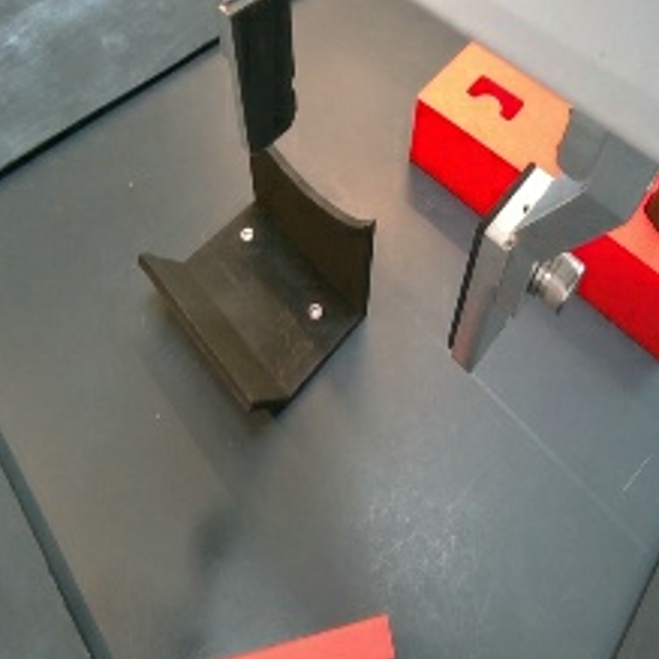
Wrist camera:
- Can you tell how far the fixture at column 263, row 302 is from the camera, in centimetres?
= 33.9
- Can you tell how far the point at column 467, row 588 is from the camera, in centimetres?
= 26.7
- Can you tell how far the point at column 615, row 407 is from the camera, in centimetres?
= 31.2
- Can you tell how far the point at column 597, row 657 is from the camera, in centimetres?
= 25.2
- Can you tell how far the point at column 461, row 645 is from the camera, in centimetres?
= 25.5
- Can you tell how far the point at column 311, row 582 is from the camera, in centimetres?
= 26.8
